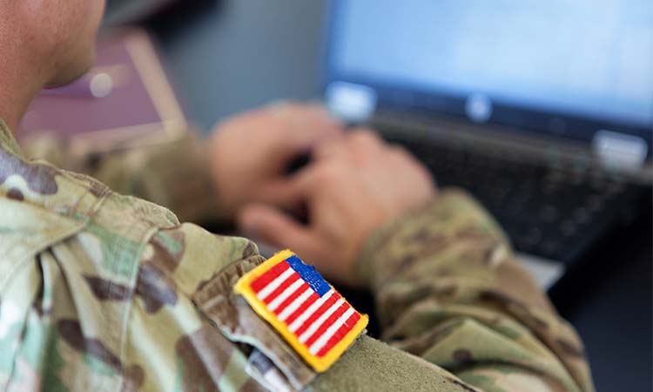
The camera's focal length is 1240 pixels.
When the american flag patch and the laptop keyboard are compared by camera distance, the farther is the laptop keyboard.
